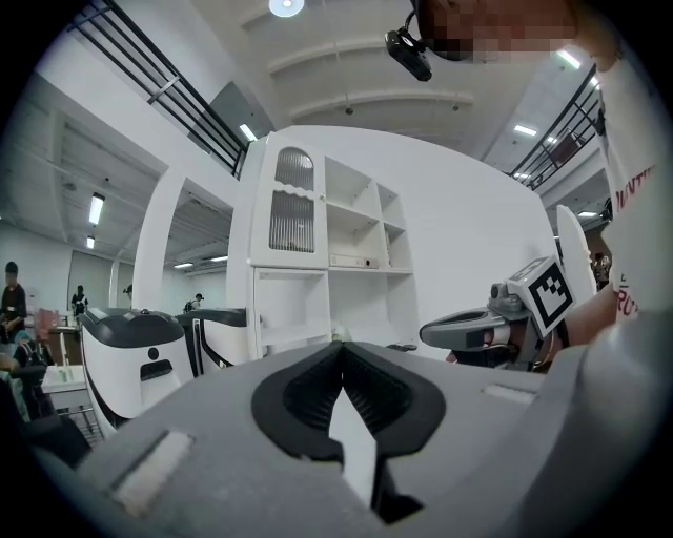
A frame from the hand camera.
Q1. Compare the depth of pixel x=351, y=263 and pixel x=363, y=160; which is closer to the camera?
A1. pixel x=351, y=263

Q2. Compare the depth of pixel x=464, y=209 and pixel x=277, y=156; which is closer to the camera?
A2. pixel x=277, y=156

Q3. Compare the depth of pixel x=412, y=284 and pixel x=194, y=281; which is closer to the camera?
A3. pixel x=412, y=284

Q4. Pixel x=212, y=263 is how far from the camera? (Unit: mm) Digits only.
A4. 3974

Q5. Pixel x=277, y=156 is how far from pixel x=412, y=284? (Unit: mm) Digits only.
A5. 1079

Q6. How much is the distance from pixel x=464, y=209 to pixel x=212, y=263? (Unit: mm) Digits only.
A6. 5525

